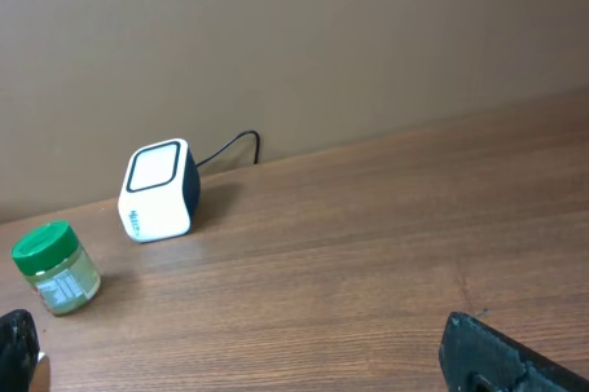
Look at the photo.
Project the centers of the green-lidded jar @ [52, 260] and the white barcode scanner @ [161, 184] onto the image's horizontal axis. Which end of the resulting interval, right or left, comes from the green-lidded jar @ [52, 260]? Left.
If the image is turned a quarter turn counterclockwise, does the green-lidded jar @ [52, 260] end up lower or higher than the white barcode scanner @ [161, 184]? Lower.
